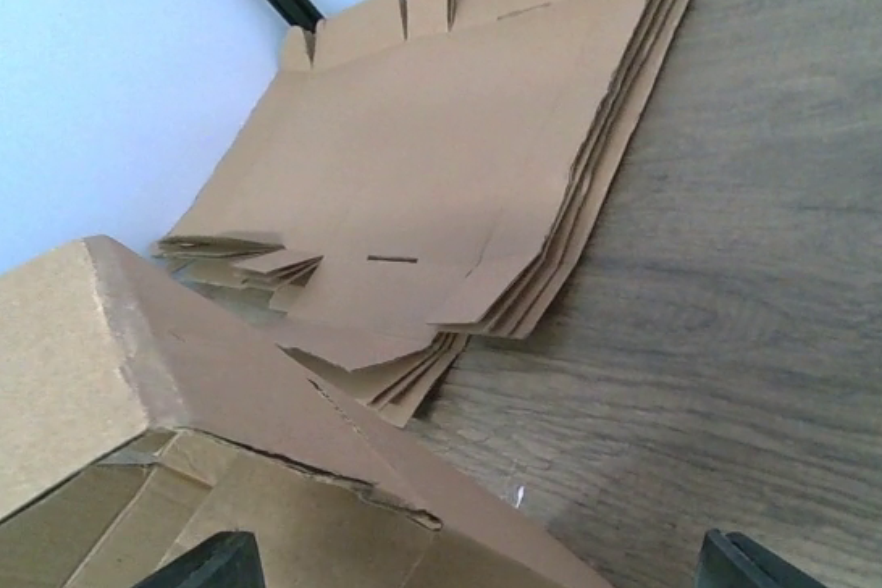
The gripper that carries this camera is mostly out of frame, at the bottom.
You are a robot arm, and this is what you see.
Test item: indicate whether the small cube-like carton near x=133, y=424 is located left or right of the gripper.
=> Measured against the claw, the small cube-like carton near x=133, y=424 lies left.
